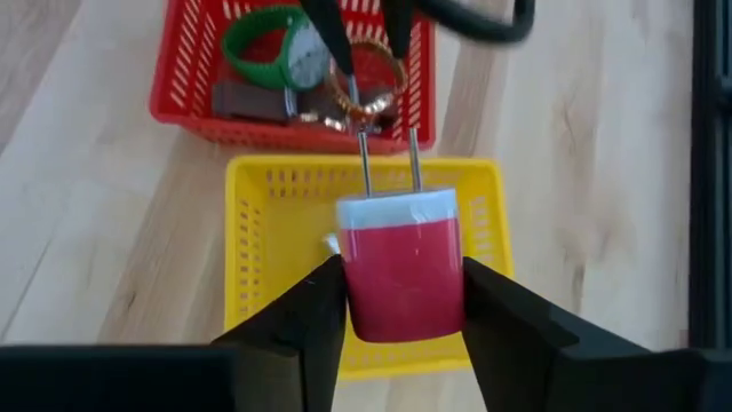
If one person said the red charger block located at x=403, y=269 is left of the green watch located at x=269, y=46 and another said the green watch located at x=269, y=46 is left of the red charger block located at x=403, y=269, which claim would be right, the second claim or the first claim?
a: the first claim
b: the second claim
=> b: the second claim
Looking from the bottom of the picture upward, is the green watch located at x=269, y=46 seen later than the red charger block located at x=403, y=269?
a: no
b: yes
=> b: yes
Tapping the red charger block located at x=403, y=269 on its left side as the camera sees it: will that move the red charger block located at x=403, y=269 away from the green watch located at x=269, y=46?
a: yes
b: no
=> a: yes
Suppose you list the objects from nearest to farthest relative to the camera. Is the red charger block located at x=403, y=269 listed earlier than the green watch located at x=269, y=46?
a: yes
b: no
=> a: yes
